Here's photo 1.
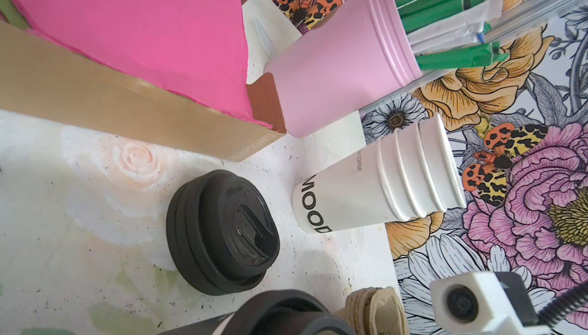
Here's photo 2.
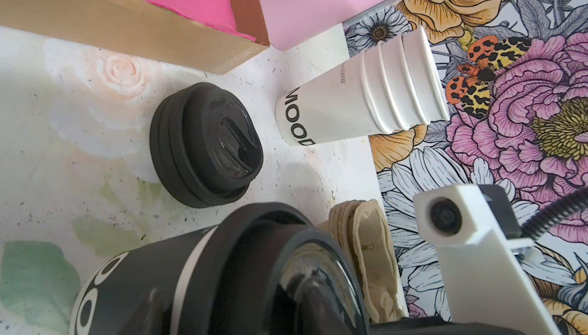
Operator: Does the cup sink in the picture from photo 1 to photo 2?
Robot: No
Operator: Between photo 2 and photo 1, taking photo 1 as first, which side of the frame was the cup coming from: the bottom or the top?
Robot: The bottom
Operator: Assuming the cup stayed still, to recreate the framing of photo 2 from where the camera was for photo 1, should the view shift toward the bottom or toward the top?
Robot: Toward the bottom
